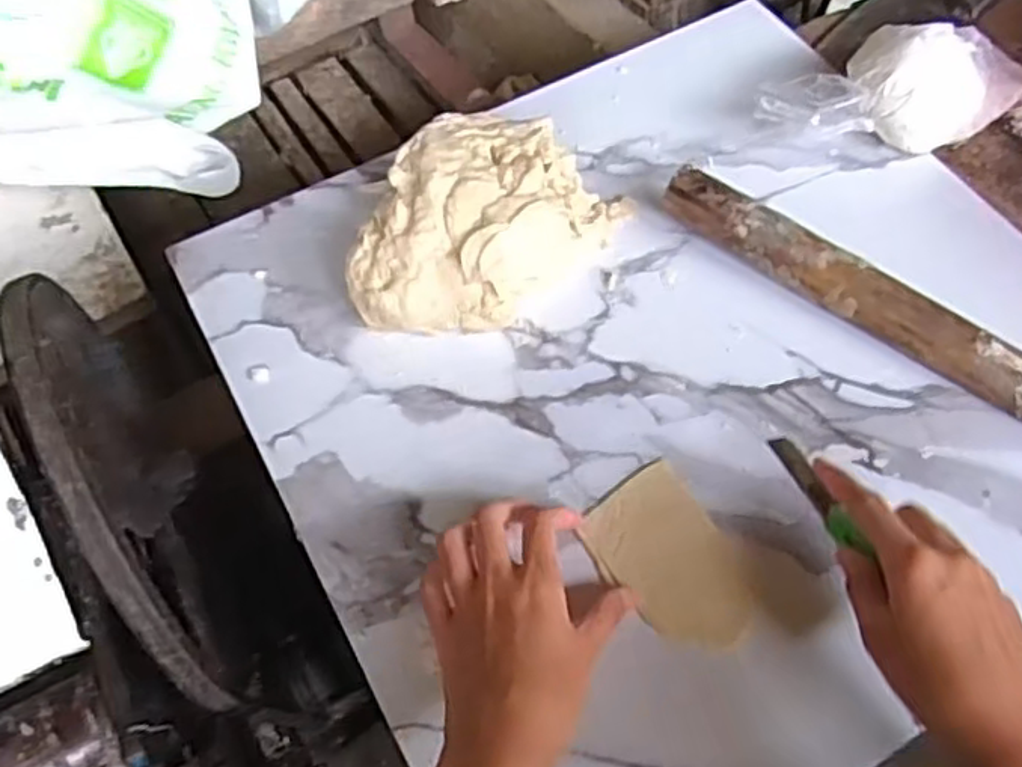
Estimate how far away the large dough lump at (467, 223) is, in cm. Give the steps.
Edge pixels: (359, 229), (614, 229)
Physical size ≈ 16.1 cm
Apparent size = 614 - 359 = 255 px
Focal length ≈ 900 px
Distance = focal length · physical size / apparent size = 900 · 16.1 / 255 = 56.8 cm
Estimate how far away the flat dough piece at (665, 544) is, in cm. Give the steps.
Edge pixels: (609, 492), (739, 640)
Physical size ≈ 10.7 cm
Apparent size = √((739 - 609)² + (640 - 492)²) = 197 px
Distance = focal length · physical size / apparent size = 900 · 10.7 / 197 = 48.9 cm
